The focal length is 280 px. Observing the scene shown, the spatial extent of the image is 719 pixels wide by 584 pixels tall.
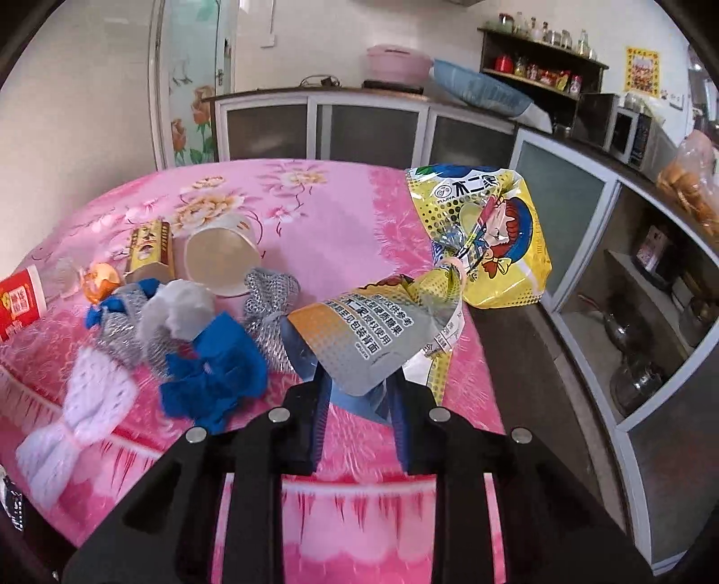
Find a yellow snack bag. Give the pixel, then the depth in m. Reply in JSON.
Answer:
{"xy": [441, 279], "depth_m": 0.136}

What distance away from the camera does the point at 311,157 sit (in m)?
1.087

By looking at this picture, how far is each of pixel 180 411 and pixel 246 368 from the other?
0.198 feet

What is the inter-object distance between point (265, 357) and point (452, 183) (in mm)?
158

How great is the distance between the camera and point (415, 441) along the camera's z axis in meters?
0.068

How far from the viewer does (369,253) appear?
32.3 cm

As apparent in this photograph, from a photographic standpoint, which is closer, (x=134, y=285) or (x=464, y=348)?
(x=134, y=285)

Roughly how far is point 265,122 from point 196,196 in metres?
0.787

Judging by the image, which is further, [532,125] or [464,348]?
[532,125]

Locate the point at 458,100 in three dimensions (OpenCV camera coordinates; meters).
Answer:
(0.487, -0.946, 1.058)

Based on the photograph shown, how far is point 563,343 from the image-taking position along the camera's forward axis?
809 mm

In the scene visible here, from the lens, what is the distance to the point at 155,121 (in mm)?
1271

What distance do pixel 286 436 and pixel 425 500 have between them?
122mm

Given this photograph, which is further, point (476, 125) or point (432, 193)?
point (476, 125)

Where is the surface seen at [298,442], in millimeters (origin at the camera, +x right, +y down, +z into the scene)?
(-17, 42, 68)

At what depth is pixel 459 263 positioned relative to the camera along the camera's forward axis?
0.468 feet

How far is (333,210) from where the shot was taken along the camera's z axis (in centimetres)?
40.7

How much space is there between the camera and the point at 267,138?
1.026m
